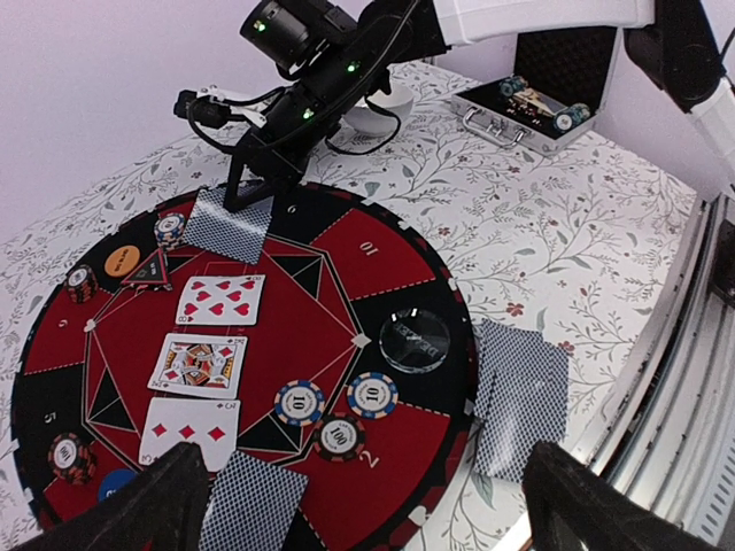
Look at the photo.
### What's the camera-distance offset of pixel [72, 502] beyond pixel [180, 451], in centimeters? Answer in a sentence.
The difference in camera distance, pixel [72, 502] minus pixel [180, 451], is 13.9cm.

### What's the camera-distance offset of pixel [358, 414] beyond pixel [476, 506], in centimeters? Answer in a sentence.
The difference in camera distance, pixel [358, 414] minus pixel [476, 506], is 4.9cm.

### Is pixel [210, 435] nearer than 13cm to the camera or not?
no

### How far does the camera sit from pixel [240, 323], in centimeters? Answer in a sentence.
From the viewpoint of this photo, pixel [240, 323] is 34.6cm away.

